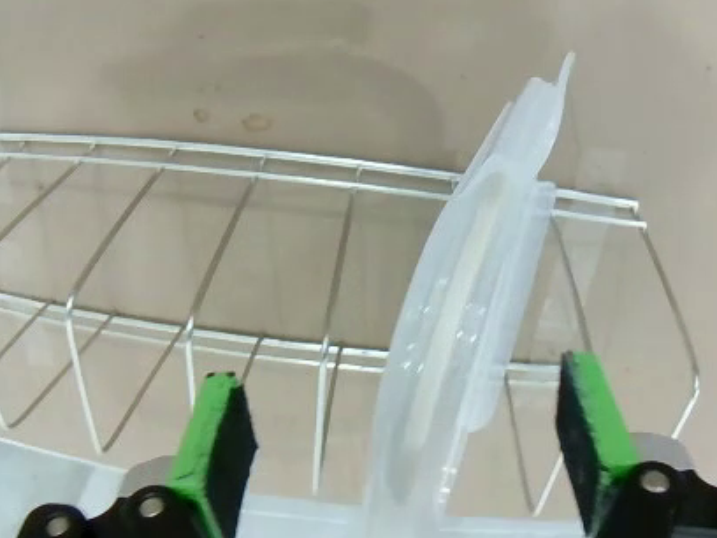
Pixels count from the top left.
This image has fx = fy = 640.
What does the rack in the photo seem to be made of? The rack seems to be made of shiny metal wire.
How far into the scene is the spot at pixel (536, 510), counting from the camera? Use a full sentence. The spot at pixel (536, 510) has a depth from the camera of 13.4 inches.
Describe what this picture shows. A translucent, whitish plastic item that looks like a lid stands upright in a silver wire rack on a beige surface, with two green and black gripper fingers at the bottom of the view.
Tell me how far into the scene the lid near (463, 324) sits, measured from the camera. Use a full sentence. From the viewpoint of this photo, the lid near (463, 324) is 3.9 inches away.
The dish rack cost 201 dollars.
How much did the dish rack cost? The dish rack cost 201 dollars.
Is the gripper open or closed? It is open.
What's the range from the camera to the spot at pixel (563, 326)? Use a full sentence. Relative to the camera, the spot at pixel (563, 326) sits at a depth of 10.7 inches.
